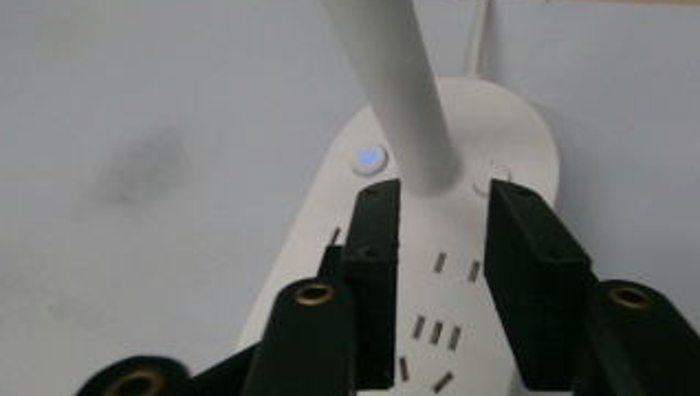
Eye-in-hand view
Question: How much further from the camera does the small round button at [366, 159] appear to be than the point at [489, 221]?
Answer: 9.1 centimeters

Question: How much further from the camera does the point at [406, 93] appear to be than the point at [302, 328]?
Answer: 7.1 centimeters

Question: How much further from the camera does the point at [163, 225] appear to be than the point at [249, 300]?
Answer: 4.0 centimeters

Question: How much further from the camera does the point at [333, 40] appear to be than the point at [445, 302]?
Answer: 13.5 centimeters

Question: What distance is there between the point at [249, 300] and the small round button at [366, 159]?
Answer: 8.6 centimeters

